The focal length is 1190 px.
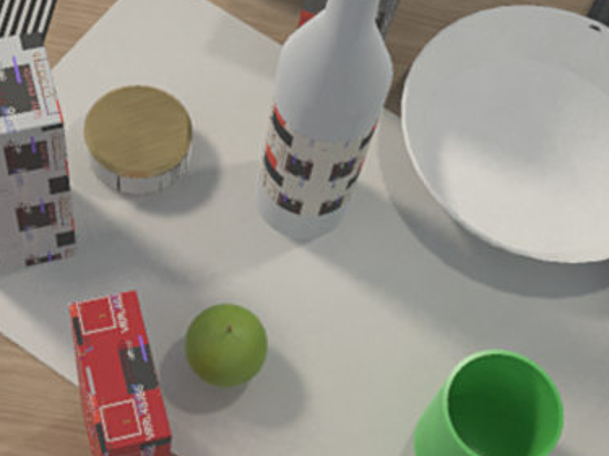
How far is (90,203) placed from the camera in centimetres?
92.9

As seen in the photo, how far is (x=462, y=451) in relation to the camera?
2.583 feet

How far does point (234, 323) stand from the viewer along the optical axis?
2.758 feet

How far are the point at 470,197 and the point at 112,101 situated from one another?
0.297 meters

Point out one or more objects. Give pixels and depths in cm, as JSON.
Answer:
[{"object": "mug", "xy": [492, 425], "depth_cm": 88.6}, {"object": "box", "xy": [122, 406], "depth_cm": 66.4}, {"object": "pan", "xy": [552, 122], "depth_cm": 101.3}, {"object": "can", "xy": [138, 138], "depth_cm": 92.0}]

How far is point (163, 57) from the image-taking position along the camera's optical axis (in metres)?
0.998

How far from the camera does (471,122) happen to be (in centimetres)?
100.3

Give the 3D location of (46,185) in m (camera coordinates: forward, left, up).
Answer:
(0.797, 0.174, 0.028)

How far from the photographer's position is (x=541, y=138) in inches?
39.54

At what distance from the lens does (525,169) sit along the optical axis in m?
0.989

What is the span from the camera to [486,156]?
3.247 ft

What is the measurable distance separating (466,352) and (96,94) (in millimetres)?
363

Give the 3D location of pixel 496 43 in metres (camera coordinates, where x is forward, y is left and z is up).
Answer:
(1.024, -0.164, 0.159)
